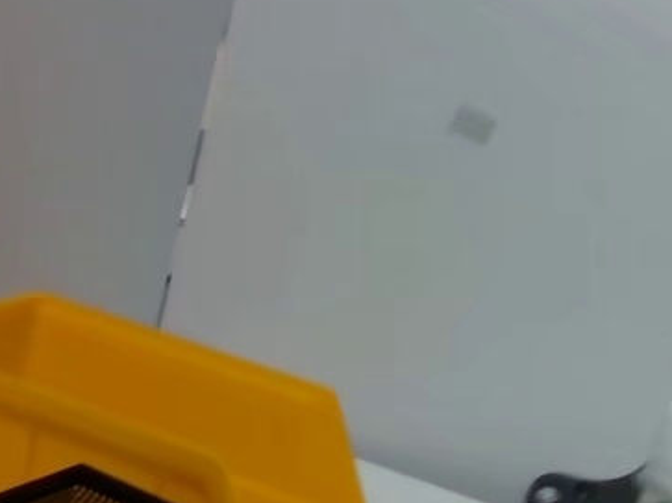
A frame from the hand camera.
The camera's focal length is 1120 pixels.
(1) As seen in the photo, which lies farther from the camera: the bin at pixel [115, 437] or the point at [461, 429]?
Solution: the point at [461, 429]
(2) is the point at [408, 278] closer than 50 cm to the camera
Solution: no
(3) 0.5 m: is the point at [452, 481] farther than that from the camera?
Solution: yes
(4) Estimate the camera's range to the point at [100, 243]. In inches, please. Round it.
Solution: about 30 in
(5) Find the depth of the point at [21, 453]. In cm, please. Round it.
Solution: about 48 cm
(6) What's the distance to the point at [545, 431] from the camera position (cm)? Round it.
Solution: about 84 cm
